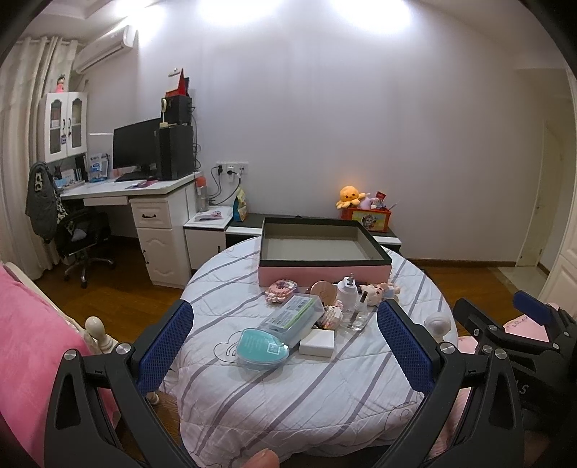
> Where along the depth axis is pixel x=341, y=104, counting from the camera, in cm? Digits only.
134.7
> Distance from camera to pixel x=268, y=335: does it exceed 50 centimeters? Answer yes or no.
No
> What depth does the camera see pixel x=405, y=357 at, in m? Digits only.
0.074
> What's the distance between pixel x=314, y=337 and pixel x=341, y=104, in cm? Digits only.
155.8
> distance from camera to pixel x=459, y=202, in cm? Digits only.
155.0
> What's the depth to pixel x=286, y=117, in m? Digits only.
1.416
